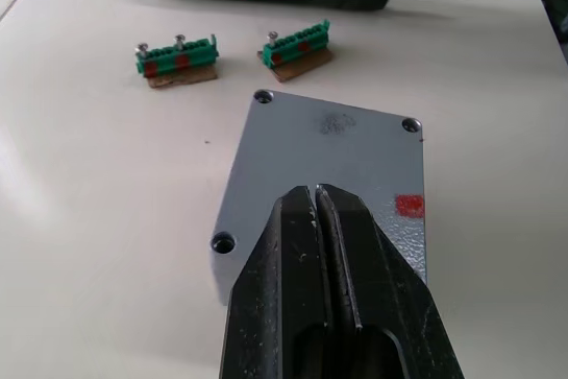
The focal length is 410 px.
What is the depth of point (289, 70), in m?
0.257
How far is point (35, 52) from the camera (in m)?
0.258
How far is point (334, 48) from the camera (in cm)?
27.6
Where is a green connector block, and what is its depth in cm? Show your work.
Position in the image: (288, 48)
Endpoints: (263, 59), (327, 32)
Size in the image = √((327 − 263)² + (59 − 32)²) = 69 px
True size ≈ 4.6 cm
Distance from the camera = focal length × true size / size in the image = 410 × 4.6 / 69 = 27.3 cm
